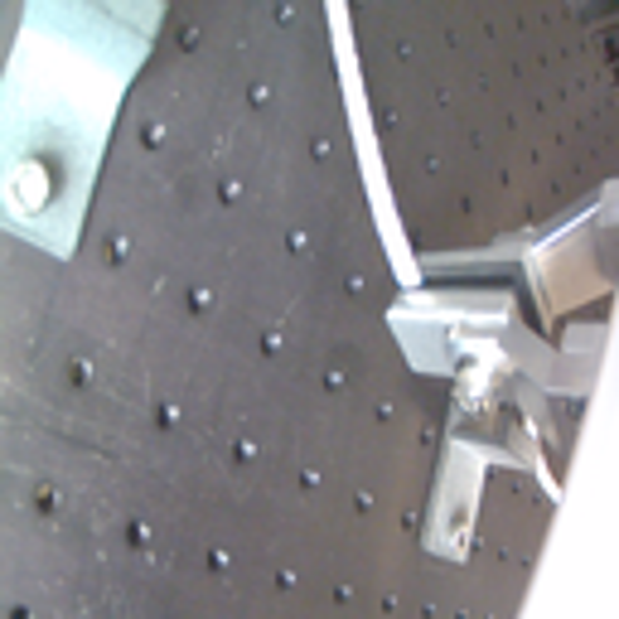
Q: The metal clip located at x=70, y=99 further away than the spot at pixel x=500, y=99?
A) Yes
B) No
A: B
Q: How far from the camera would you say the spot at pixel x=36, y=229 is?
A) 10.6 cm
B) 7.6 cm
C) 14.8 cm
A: A
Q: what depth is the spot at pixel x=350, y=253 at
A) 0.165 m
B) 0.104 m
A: A
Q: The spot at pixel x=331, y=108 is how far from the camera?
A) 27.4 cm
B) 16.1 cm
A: B
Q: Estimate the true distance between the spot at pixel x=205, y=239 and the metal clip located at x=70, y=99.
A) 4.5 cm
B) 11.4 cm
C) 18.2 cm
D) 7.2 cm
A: A
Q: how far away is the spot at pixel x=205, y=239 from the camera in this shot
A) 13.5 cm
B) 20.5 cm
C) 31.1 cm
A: A
